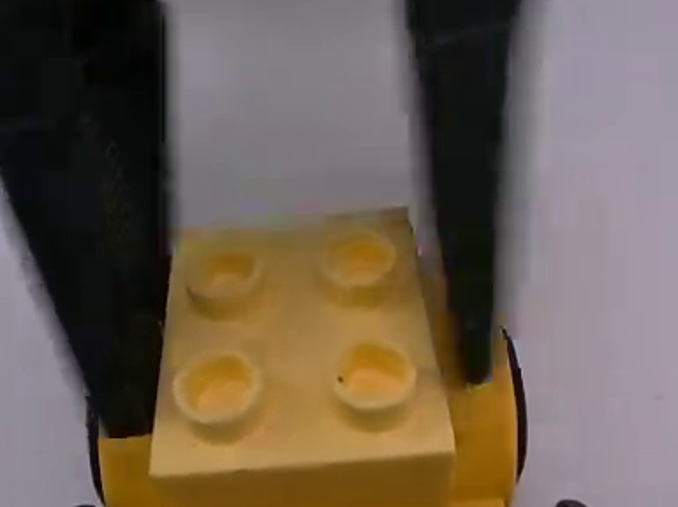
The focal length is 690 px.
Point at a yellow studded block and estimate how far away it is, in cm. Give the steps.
Position in the image: (302, 411)
Endpoints: (159, 388), (437, 367)
Span in the image = sqrt((437 - 159)**2 + (388 - 367)**2) = 279 px
Real span ~ 3.2 cm
Depth = focal length * real span / span in the image = 690 * 3.2 / 279 = 7.9 cm
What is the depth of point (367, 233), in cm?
9.2
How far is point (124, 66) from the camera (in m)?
0.091
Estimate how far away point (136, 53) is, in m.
0.098
